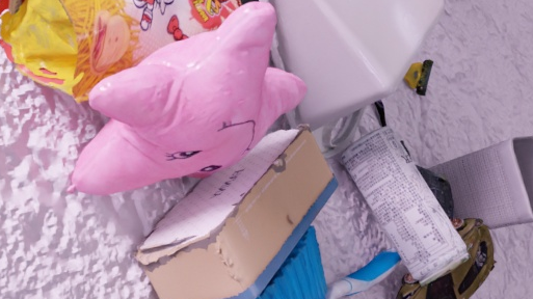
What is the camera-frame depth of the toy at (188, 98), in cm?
65.2
